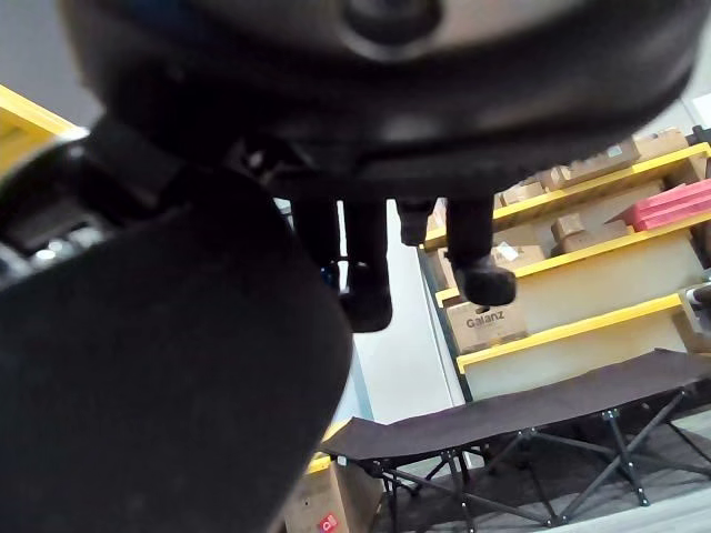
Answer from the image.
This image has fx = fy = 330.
Input: Does point (x=193, y=368) lie beyond 9 cm of the camera?
Output: No
Input: How far from the camera would you say point (x=459, y=53) is, in cm?
Output: 4.3 cm
Input: How far does the camera sit from point (x=19, y=257), in cm?
Output: 5.0 cm
